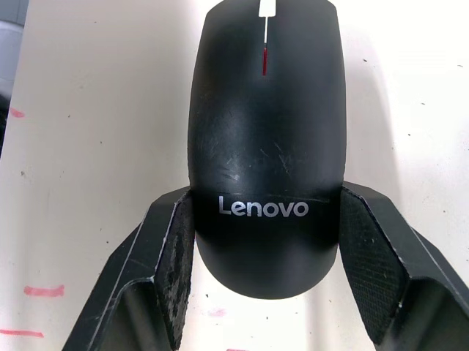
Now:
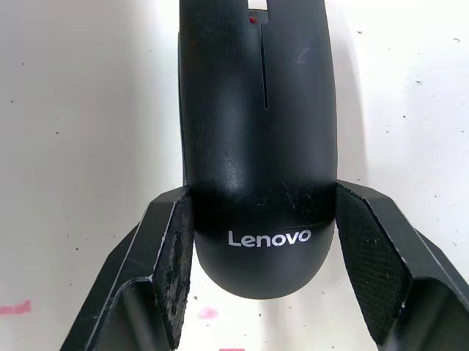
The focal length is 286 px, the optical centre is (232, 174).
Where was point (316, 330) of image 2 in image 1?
[323, 338]
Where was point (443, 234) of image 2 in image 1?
out of view
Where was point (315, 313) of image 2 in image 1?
[322, 320]
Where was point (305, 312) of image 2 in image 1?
[312, 319]
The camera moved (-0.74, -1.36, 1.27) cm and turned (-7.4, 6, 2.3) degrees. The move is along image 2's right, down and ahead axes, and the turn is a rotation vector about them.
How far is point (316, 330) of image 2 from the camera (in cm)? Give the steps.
Same point in image 1: (323, 338)
Lens distortion: small
With the camera's turn undone = (323, 338) rotated by (7.4, -6, -2.3) degrees = (292, 286)
Disparity in y = 286 - 330 = -44 px
Pixels from centre = 286 - 174 = 112 px
Depth = (focal length * move down - pixels from centre * move ahead) / disparity = (286 * (-1.36) - 112 * 1.27) / (-44) = (-388.96 - 142.24) / (-44) = -531.2 / (-44) = 12.1 cm
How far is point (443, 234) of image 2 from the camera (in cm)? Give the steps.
Same point in image 1: out of view, so can't triangulate
Depth ~ 12.2 cm
